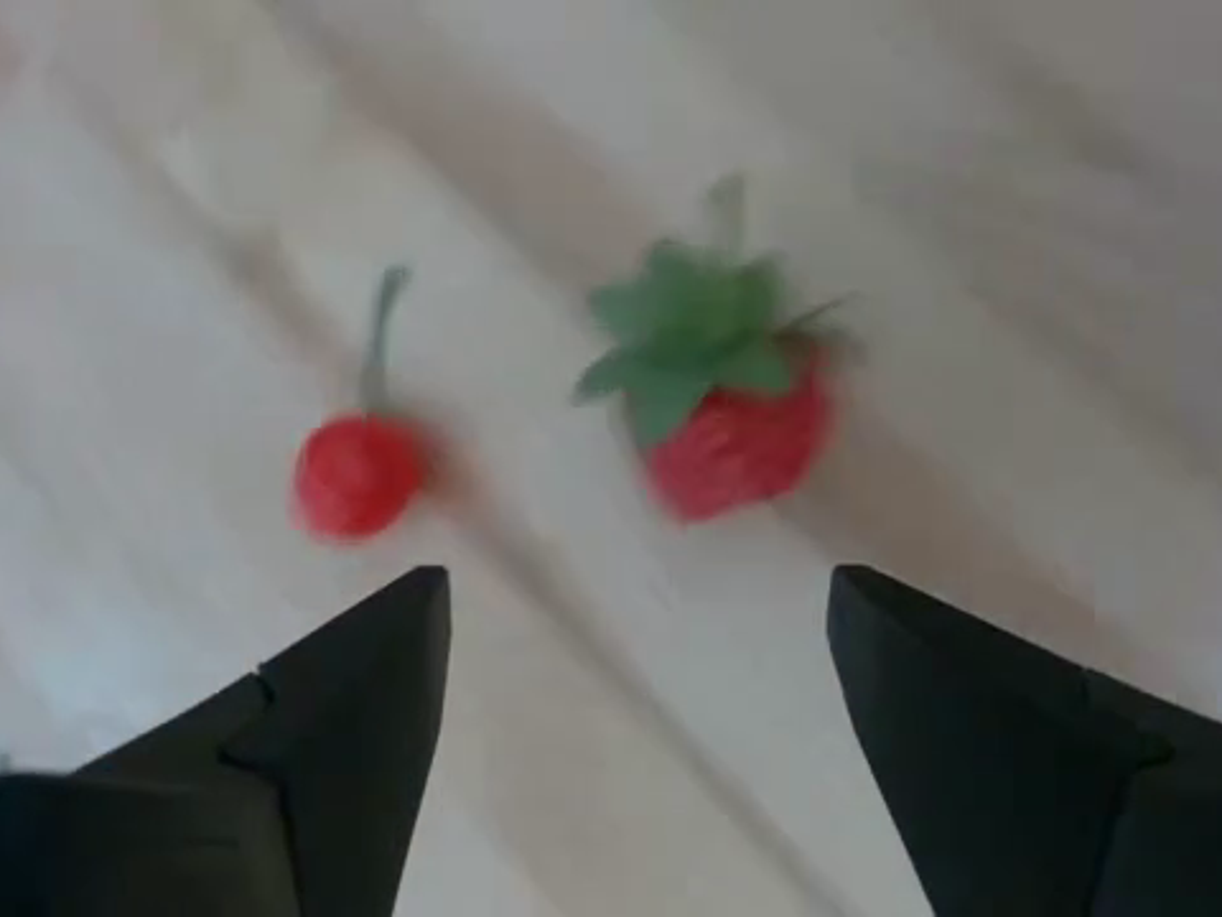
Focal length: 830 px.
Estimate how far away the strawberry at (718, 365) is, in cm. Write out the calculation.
Real size ≈ 4.5 cm
Edges: (642, 270), (806, 474)
Apparent size = √((806 - 642)² + (474 - 270)²) = 262 px
Distance from the camera = focal length · real size / apparent size = 830 · 4.5 / 262 = 14.3 cm
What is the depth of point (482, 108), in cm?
15.2
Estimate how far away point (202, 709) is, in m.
0.068
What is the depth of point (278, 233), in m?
0.176
